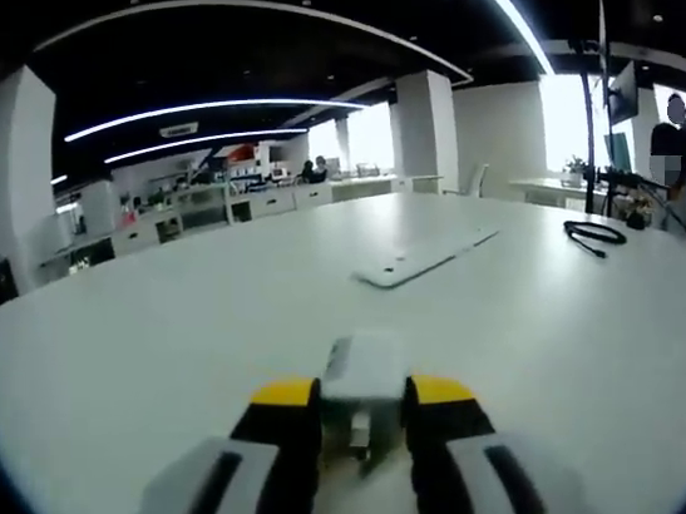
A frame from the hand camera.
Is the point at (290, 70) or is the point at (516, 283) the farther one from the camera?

The point at (290, 70), I'd say.

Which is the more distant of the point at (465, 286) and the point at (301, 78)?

I think the point at (301, 78).

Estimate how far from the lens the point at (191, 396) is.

Looks like 13.2 centimeters.

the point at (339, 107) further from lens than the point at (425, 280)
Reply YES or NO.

YES

